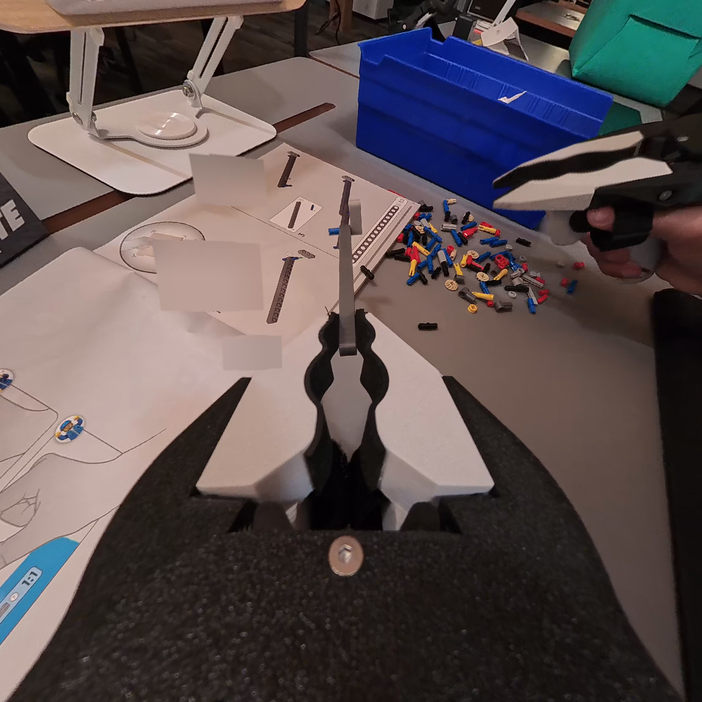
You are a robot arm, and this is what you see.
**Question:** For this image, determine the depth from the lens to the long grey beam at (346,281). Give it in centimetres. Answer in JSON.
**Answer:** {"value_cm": 16.6}

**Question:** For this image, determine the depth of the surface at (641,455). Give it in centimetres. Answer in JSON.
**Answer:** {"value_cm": 22.0}

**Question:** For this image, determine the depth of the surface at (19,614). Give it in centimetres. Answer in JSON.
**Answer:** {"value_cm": 12.3}

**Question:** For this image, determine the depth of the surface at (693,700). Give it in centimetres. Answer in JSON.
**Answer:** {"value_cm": 14.3}

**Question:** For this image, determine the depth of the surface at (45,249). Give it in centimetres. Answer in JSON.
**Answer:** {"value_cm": 23.2}

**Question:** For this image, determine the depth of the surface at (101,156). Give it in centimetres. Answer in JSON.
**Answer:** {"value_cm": 30.2}

